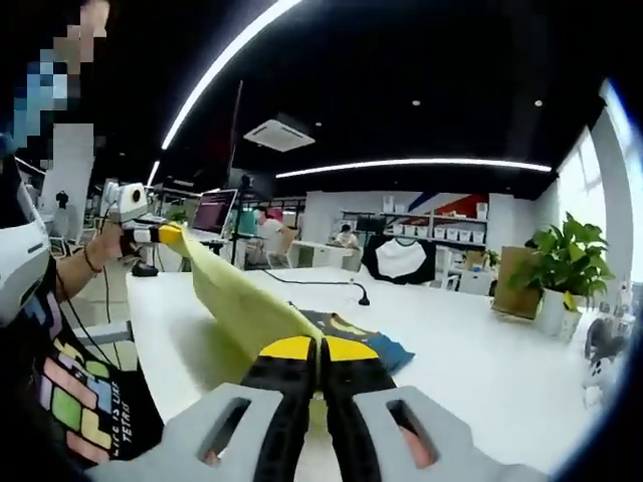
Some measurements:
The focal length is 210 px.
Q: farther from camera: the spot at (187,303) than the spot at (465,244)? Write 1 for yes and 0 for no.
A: 0
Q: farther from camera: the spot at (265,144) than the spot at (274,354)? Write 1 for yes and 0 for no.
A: 1
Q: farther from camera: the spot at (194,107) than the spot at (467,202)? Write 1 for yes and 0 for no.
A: 0
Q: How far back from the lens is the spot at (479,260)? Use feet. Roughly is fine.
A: The distance between the lens and the spot at (479,260) is 8 feet.
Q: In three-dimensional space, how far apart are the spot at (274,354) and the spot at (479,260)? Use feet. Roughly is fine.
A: The straight-line distance between the spot at (274,354) and the spot at (479,260) is 10 feet.
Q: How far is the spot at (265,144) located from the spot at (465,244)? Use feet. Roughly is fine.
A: The distance of the spot at (265,144) from the spot at (465,244) is about 16 feet.
